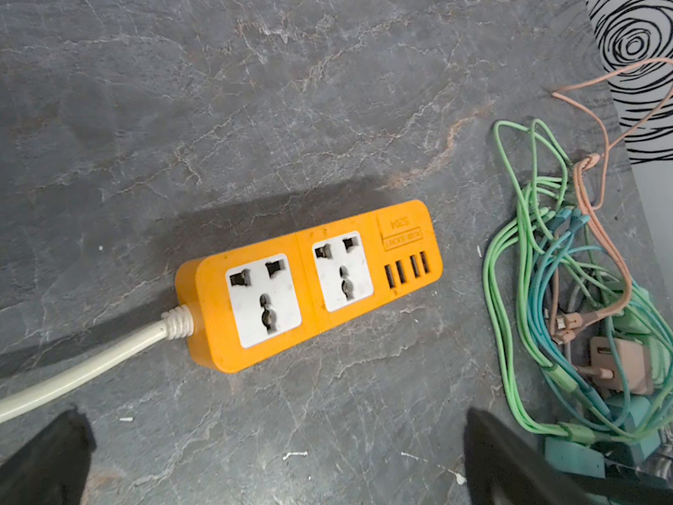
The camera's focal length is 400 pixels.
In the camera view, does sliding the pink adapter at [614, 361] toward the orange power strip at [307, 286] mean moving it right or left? left
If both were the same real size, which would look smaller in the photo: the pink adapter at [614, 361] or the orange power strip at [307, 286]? the pink adapter
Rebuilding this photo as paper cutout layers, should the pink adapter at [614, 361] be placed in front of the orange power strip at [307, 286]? no
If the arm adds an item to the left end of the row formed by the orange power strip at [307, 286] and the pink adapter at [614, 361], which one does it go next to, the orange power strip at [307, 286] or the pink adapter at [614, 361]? the orange power strip
